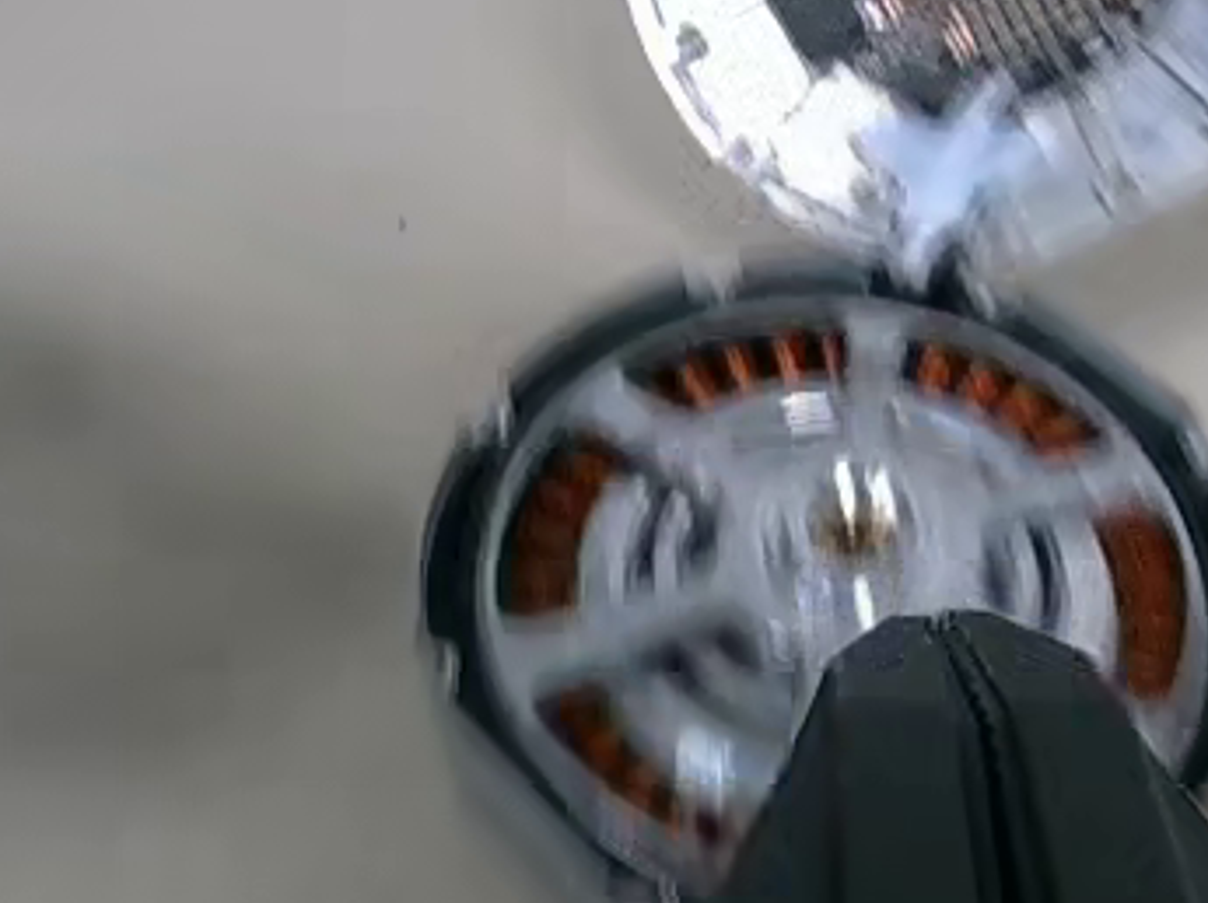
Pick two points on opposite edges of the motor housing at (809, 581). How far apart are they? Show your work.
Physical size ≈ 9.0 cm
Edges: (457, 713), (1199, 437)
Size in pixels = √((1199 − 457)² + (713 − 437)²) = 792 px
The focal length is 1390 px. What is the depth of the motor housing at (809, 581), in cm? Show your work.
Distance from the camera = focal length × physical size / size in pixels = 1390 × 9.0 / 792 = 15.8 cm
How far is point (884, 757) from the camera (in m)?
0.07
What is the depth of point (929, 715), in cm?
7.7
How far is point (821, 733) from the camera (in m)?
0.08
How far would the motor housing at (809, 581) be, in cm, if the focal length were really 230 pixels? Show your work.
Distance from the camera = focal length × physical size / size in pixels = 230 × 9.0 / 792 = 2.6 cm
